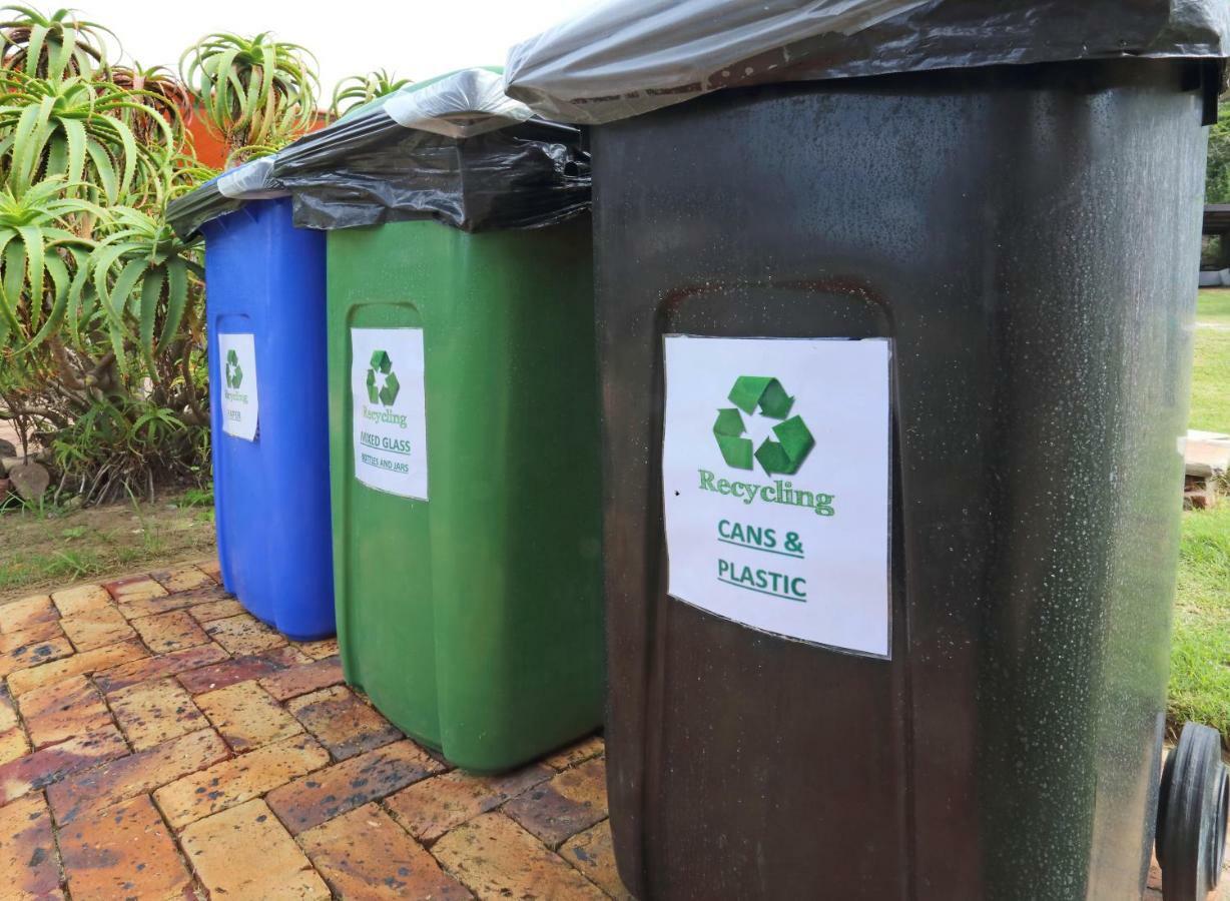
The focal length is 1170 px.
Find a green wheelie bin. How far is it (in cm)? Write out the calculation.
Pixel: (460, 413)
Edge pixels: (436, 84), (490, 767)
Span in pixels = sqrt((490 - 436)^2 + (767 - 84)^2) = 685 px
Actual span: about 98.4 cm
Distance from the camera = focal length * actual span / span in pixels = 1170 * 98.4 / 685 = 168.1 cm
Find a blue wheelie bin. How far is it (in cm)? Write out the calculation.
Pixel: (267, 398)
Edge pixels: (244, 166), (292, 638)
Span in pixels = sqrt((292 - 244)^2 + (638 - 166)^2) = 474 px
Actual span: about 88.2 cm
Distance from the camera = focal length * actual span / span in pixels = 1170 * 88.2 / 474 = 217.7 cm
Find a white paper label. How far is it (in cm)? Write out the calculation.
Pixel: (780, 486)
Edge pixels: (753, 338), (812, 641)
Span in pixels = sqrt((812 - 753)^2 + (641 - 338)^2) = 309 px
Actual span: about 31.2 cm
Distance from the camera = focal length * actual span / span in pixels = 1170 * 31.2 / 309 = 118.1 cm
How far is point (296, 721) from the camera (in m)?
1.911
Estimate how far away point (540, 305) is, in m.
1.617
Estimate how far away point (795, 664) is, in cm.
119.6
